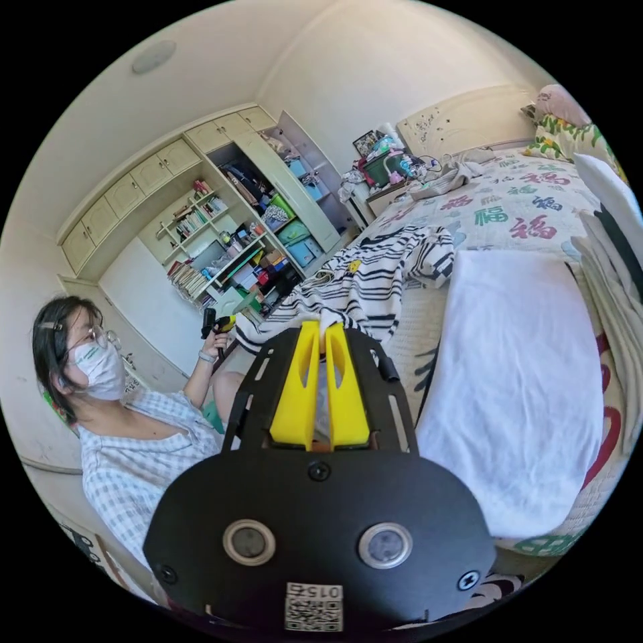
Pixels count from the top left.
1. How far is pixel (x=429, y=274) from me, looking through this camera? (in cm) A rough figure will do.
Maybe 28 cm.
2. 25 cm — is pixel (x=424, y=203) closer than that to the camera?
no
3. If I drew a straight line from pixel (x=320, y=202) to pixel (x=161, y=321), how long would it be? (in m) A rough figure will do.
The distance is about 2.72 m.
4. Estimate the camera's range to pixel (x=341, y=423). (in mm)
Pixel (x=341, y=423) sits about 62 mm away.
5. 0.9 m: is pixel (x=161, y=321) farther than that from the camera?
yes
